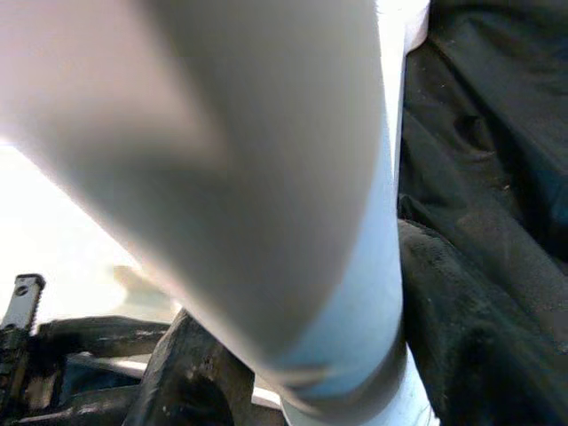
Tell me the distance from the viewpoint to the white round table leg at (266, 177). Answer in centimeters. Just the number.
=> 5.0
Is the surface at (457, 380) less than 3 centimetres away from where the picture was taken?
=> no
The surface at (378, 343): more than 10 centimetres from the lens or not?
=> no
